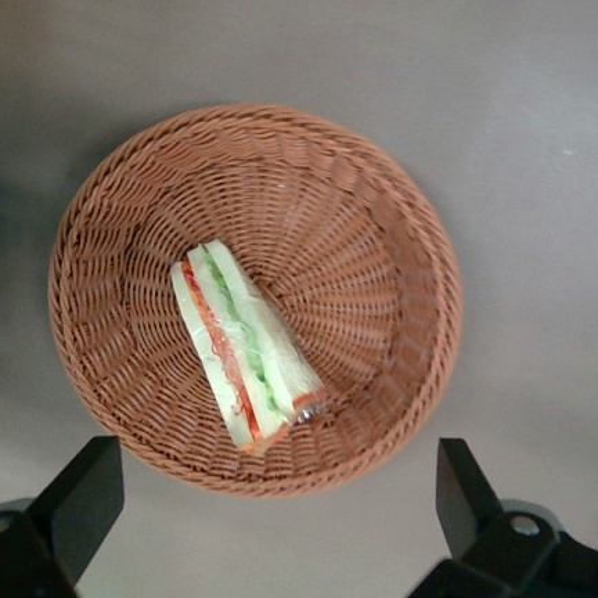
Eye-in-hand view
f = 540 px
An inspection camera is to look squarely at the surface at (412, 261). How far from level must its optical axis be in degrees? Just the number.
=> 27
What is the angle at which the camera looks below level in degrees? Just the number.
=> 71
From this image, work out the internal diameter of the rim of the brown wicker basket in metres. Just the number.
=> 0.272
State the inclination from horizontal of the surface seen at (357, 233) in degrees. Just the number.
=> 15
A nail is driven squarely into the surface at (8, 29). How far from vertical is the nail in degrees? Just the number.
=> 0
